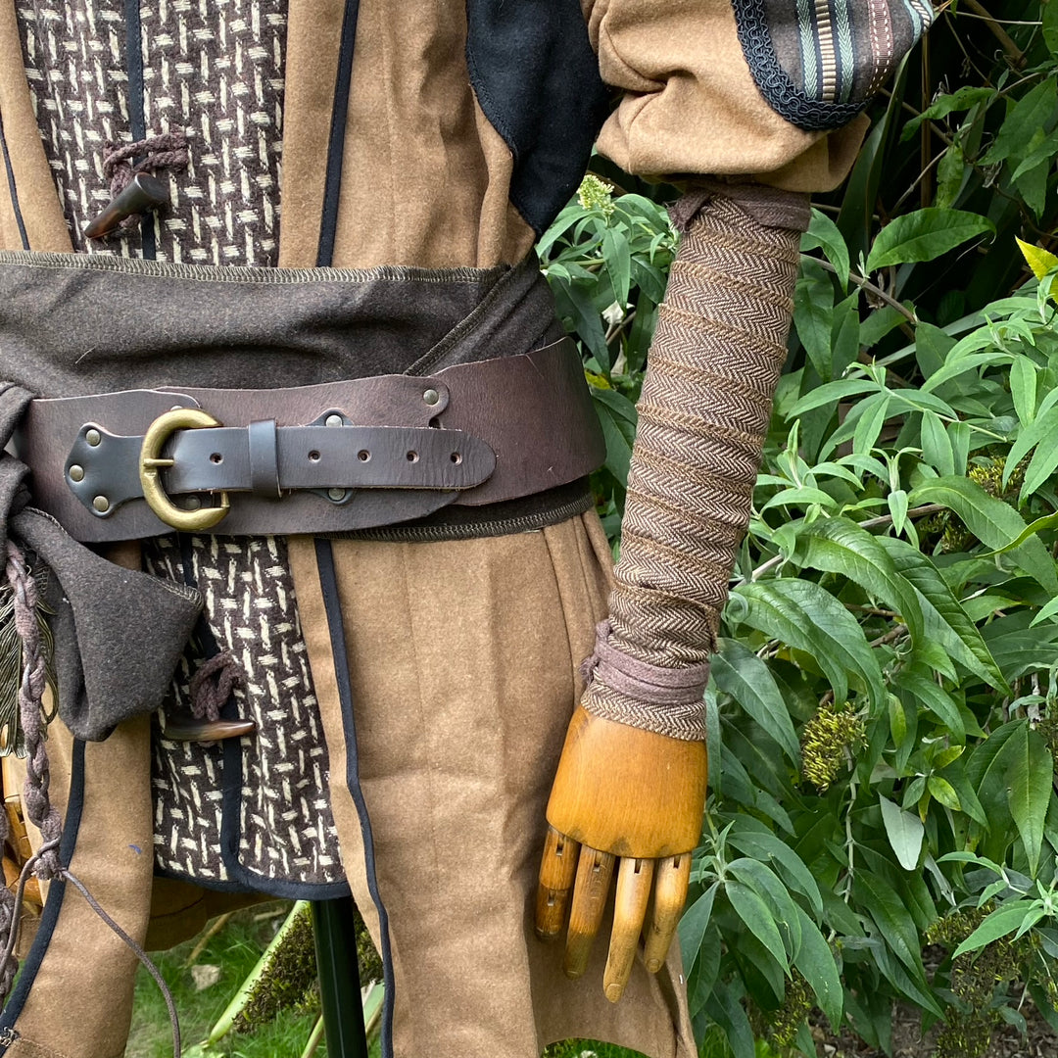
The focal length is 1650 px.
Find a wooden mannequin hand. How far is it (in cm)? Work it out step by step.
Location: (620, 832)
Edges: (607, 996), (635, 728)
Span in the image = √((635 - 607)² + (996 - 728)²) = 269 px
Actual span ≈ 17.4 cm
Distance from the camera = focal length × actual span / span in the image = 1650 × 17.4 / 269 = 106.7 cm
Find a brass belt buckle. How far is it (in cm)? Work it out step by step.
Location: (159, 463)
Edges: (166, 411), (184, 531)
Span in the image = √((184 - 166)² + (531 - 411)²) = 121 px
Actual span ≈ 7.5 cm
Distance from the camera = focal length × actual span / span in the image = 1650 × 7.5 / 121 = 102.3 cm
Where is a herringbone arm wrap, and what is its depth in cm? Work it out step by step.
Location: (697, 459)
Edges: (637, 726), (751, 193)
Span in the image = √((751 - 637)² + (726 - 193)²) = 545 px
Actual span ≈ 34.7 cm
Distance from the camera = focal length × actual span / span in the image = 1650 × 34.7 / 545 = 105.1 cm
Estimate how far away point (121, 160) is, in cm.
101.2
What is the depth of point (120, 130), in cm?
102.3
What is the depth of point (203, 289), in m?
1.030
